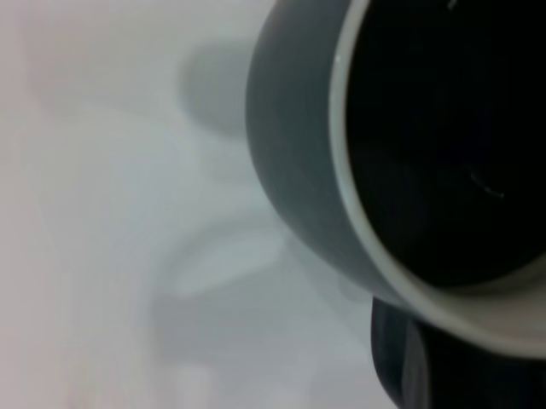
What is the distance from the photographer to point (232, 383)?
0.194 meters

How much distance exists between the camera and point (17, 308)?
0.177m

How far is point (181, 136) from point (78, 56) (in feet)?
0.133

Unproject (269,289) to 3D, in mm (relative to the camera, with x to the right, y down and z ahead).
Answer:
(0, 30, 190)

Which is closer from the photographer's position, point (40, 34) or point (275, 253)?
point (40, 34)

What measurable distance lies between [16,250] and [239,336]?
0.269ft

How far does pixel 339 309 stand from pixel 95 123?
109 mm

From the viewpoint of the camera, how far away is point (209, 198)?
18.1 cm

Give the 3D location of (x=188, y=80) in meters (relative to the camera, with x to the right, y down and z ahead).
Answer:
(-0.026, -0.043, 0.173)

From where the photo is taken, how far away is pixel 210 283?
0.611 feet

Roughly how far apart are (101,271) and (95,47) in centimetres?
7.4

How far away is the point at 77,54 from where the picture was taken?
0.167 meters

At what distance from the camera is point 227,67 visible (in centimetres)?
17.5

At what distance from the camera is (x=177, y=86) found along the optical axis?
0.568 ft

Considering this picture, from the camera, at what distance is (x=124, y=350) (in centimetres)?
18.5

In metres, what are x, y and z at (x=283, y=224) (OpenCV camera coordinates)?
(0.006, 0.006, 0.187)

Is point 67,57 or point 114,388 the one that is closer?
point 67,57

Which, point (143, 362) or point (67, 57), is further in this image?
point (143, 362)

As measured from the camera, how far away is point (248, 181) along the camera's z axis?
0.182 m
